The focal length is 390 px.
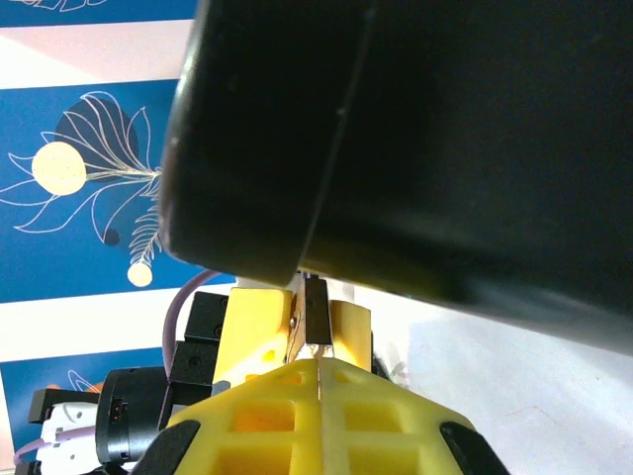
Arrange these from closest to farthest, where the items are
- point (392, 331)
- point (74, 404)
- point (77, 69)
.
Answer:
point (74, 404), point (392, 331), point (77, 69)

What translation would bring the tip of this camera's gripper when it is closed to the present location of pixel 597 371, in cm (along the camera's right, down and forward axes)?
(11.7, 2.2, 6.7)

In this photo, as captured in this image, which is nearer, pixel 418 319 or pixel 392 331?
pixel 418 319

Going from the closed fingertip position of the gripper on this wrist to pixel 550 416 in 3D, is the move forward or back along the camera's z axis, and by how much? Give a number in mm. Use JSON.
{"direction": "forward", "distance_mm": 100}

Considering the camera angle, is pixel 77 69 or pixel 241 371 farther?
pixel 77 69

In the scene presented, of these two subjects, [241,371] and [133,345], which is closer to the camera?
[241,371]

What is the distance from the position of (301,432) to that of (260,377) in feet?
0.069

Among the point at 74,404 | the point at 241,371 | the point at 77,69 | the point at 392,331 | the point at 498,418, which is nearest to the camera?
the point at 241,371

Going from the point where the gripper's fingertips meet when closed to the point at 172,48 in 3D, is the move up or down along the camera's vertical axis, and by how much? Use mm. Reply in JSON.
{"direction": "up", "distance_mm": 394}

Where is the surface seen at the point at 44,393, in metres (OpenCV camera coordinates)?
(-0.271, 0.156, 0.385)

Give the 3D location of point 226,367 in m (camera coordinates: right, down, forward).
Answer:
(-0.029, 0.043, 0.128)

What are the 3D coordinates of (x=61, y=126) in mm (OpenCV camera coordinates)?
(-488, -215, 743)

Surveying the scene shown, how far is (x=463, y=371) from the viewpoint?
0.965 feet

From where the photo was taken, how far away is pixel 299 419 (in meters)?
0.065

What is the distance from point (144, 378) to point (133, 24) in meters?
0.730

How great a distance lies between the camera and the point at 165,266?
2.606 feet

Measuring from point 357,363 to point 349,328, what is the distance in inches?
0.46

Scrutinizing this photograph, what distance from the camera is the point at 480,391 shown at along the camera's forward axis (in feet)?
0.882

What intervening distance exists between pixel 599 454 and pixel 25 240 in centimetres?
92.3

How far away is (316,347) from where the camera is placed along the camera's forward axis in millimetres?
104

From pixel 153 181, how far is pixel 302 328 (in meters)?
0.746

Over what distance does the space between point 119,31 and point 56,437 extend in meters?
0.697

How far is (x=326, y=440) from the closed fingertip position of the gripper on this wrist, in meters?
0.036

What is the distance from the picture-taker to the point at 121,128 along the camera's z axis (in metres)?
0.752

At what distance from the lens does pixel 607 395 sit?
0.156 metres

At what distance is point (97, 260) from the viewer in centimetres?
78.2

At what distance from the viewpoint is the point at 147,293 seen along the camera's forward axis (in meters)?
0.798
